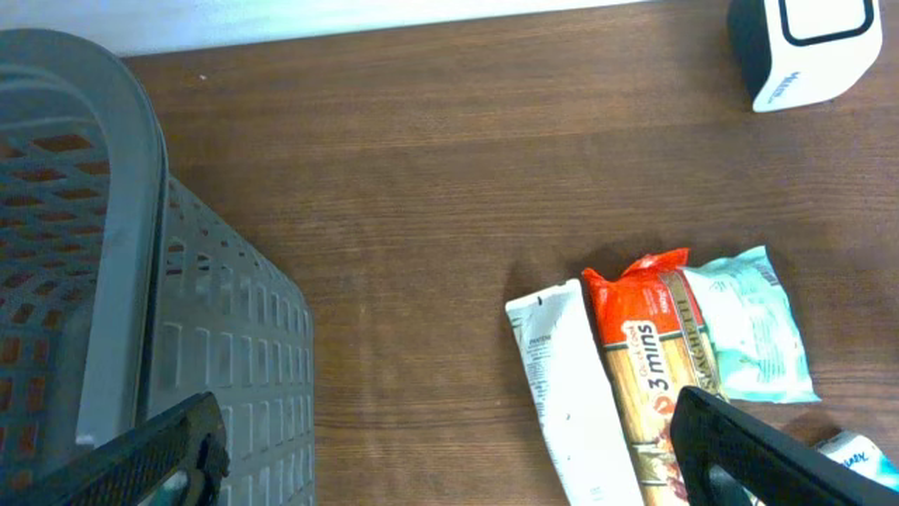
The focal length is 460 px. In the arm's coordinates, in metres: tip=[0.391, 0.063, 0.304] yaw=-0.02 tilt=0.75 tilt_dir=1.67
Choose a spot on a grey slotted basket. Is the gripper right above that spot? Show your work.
Grey slotted basket: pixel (155, 315)
Where the gripper would land: (487, 395)
Offset right in the image ~ -0.102 m
Offset up in the image ~ 0.027 m
Image right, in the arm's axes = (cos(yaw), sin(yaw)) = (cos(-0.02), sin(-0.02)) = (1.000, -0.020)
Image up, in the arm's axes = (-sin(yaw), cos(yaw)) = (0.020, 1.000)
Move = offset right * image right + offset up * image up = -0.102 * (1.000, -0.020) + 0.027 * (0.020, 1.000) = (-0.101, 0.029) m
Target = tip + move = (0.391, 0.063) + (-0.101, 0.029) = (0.290, 0.092) m
Length of the move = sqrt((-0.101)**2 + 0.029**2) = 0.105 m
Lined up (within 0.02 m)? 0.105 >= 0.02, so no
